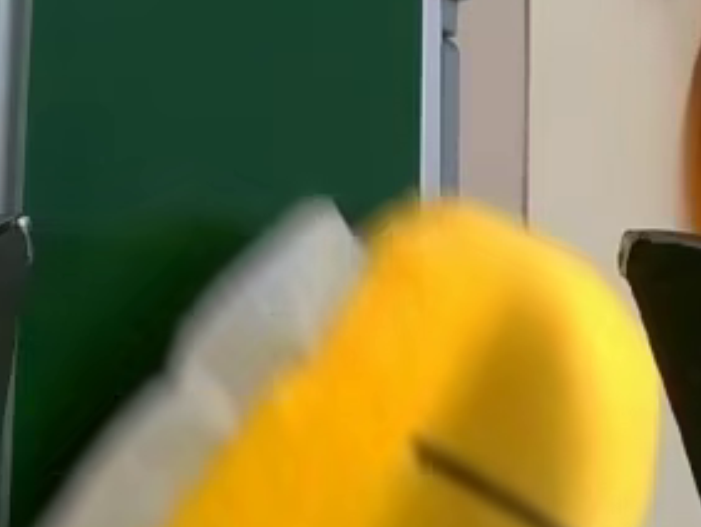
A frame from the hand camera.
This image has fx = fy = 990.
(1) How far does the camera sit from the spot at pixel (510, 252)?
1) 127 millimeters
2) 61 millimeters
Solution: 1
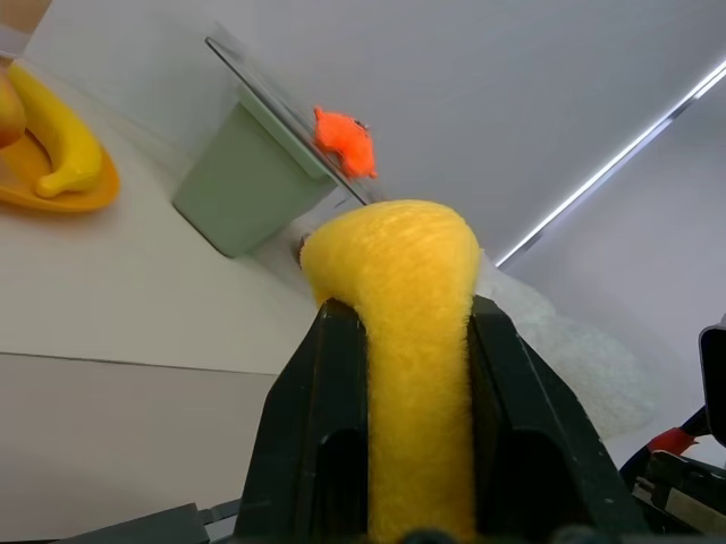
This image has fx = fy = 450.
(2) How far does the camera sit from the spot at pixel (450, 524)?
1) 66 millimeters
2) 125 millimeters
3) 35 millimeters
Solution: 1
